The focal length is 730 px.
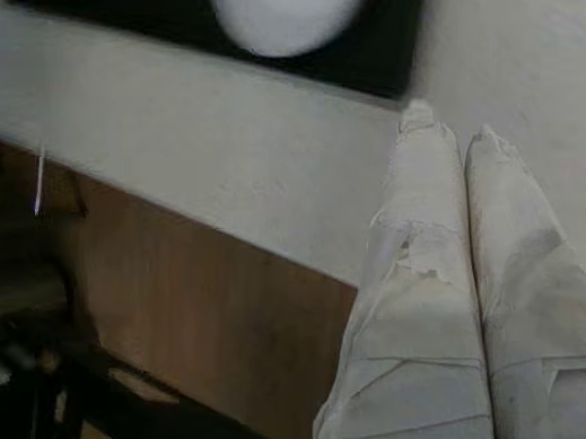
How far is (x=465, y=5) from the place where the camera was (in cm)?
33.7

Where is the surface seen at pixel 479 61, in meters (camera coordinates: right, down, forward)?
(0.089, -0.075, 0.336)

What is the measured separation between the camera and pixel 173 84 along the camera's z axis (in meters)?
0.481

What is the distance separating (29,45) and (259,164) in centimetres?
24.4

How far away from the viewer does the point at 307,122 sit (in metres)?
0.411

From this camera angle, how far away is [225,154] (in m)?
0.457

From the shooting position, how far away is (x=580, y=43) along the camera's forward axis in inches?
11.82

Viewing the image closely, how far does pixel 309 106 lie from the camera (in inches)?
16.07

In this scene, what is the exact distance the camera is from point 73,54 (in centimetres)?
54.4

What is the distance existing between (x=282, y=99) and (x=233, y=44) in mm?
49

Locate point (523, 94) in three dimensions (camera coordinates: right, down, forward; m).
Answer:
(0.106, -0.058, 0.321)

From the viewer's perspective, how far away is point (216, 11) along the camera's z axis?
445 millimetres

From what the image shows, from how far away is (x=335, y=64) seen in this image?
38.5 cm

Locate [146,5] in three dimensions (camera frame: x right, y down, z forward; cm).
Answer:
(-9.3, -13.9, 48.6)

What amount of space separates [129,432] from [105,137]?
0.761 ft
